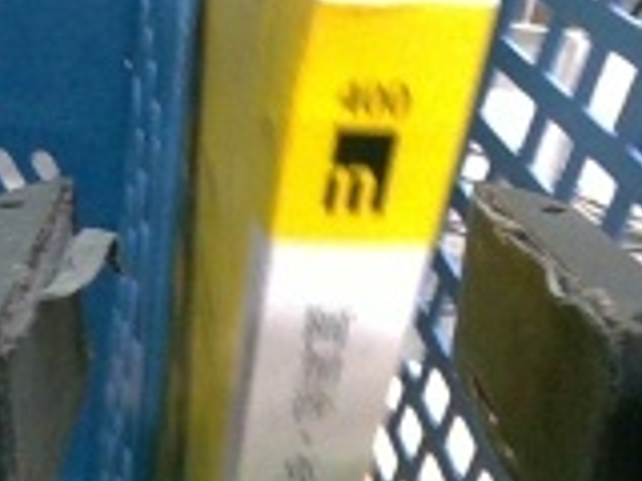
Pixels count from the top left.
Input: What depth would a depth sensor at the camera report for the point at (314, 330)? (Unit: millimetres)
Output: 66
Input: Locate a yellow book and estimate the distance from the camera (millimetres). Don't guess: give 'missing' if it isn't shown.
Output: (331, 246), 66 mm
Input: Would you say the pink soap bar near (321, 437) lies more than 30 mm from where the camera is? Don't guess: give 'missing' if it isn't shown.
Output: missing
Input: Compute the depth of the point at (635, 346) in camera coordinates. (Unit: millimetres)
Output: 80
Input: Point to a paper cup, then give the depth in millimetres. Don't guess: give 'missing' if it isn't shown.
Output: missing
